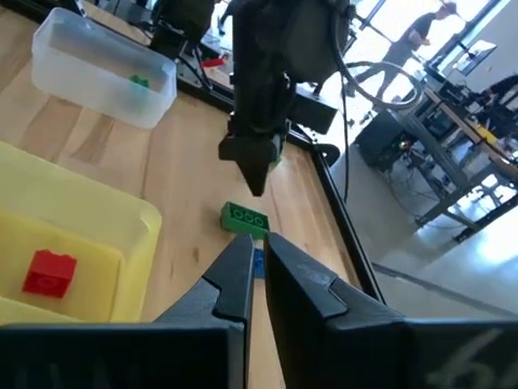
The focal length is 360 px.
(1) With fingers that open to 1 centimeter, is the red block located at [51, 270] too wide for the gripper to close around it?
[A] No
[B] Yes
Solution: [B]
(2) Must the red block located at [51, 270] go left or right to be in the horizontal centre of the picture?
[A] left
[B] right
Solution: [B]
